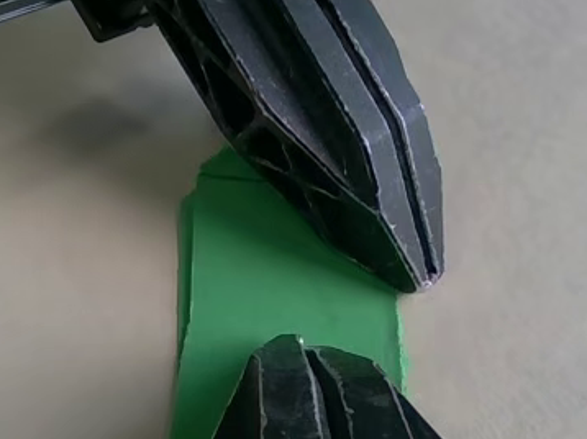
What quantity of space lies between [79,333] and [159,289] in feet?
0.053

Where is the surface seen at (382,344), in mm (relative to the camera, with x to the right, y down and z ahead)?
(15, 22, 110)

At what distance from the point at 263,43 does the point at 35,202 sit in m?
0.056

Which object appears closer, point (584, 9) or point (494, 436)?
point (494, 436)

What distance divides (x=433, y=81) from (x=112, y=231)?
0.080 metres

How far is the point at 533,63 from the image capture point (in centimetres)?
15.8

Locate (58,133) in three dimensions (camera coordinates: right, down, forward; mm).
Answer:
(-50, -18, 135)

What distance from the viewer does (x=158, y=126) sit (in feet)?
0.453

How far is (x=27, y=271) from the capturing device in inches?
4.56

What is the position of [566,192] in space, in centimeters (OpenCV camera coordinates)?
(5.6, -0.5, 13.5)

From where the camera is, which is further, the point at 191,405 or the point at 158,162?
the point at 158,162

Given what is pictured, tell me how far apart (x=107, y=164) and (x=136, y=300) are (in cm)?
3.3

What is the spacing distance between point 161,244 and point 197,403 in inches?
1.30

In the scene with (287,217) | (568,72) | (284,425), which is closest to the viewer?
(284,425)

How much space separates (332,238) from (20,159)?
0.066 metres

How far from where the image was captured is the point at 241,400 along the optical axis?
7.7 cm

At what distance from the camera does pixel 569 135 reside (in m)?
0.145

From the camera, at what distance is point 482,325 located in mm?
116

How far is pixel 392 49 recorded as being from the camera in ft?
0.359

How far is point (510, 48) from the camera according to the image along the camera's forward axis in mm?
160

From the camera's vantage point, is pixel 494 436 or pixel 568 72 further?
pixel 568 72

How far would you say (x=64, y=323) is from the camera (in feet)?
0.361

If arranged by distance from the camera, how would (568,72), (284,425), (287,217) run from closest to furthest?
(284,425) < (287,217) < (568,72)
